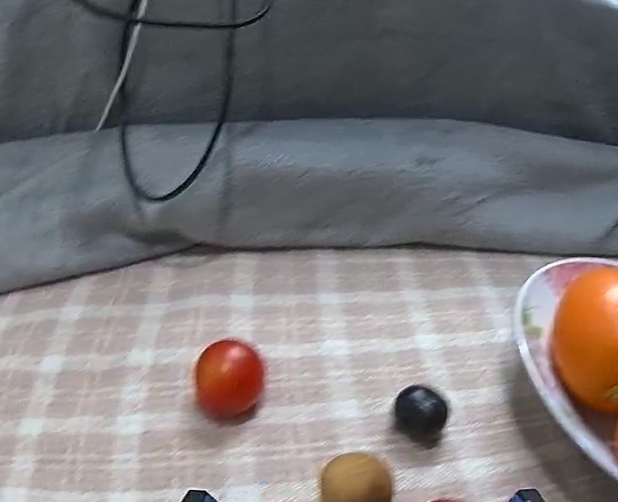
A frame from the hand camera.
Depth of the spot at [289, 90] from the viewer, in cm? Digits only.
31.2
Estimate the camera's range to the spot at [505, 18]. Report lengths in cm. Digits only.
29.5
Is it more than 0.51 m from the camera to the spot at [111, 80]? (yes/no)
no
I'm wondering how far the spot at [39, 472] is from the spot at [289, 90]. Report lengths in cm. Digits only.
25.7
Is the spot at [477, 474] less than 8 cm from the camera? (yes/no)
no
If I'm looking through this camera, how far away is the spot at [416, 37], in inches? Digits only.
11.8
